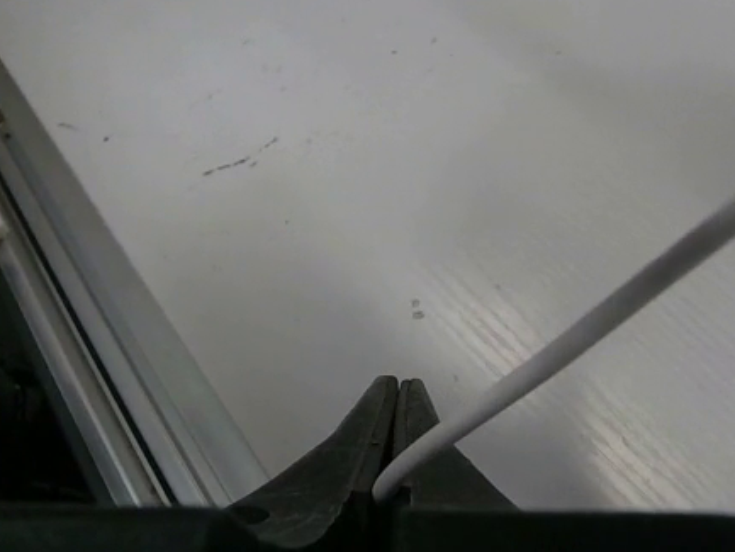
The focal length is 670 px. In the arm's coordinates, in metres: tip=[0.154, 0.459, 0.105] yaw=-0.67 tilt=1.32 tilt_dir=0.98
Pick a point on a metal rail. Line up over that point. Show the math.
Metal rail: at (55, 315)
Where the gripper would land: (491, 470)
Offset right in the image ≈ -0.208 m
Offset up in the image ≈ 0.085 m
Image right, in the arm's axes = (cos(yaw), sin(yaw)) = (cos(-0.67), sin(-0.67)) = (0.784, -0.621)
Image up, in the arm's axes = (-sin(yaw), cos(yaw)) = (0.621, 0.784)
Move = offset right × image right + offset up × image up = -0.208 × (0.784, -0.621) + 0.085 × (0.621, 0.784) = (-0.110, 0.196) m
Target = tip + move = (0.154, 0.459) + (-0.110, 0.196) = (0.044, 0.655) m
Length of the move = √((-0.110)² + 0.196²) = 0.225 m
Lined up before moving (within 0.02 m)? 0.225 ≥ 0.02, so no
